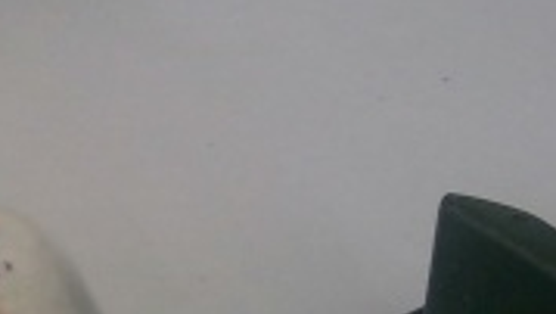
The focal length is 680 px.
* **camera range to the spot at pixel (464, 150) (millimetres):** 238
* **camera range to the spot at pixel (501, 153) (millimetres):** 239
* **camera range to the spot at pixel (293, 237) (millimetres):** 203
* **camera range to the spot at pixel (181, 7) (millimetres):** 288
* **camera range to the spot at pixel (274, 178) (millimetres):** 219
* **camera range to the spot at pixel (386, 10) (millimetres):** 298
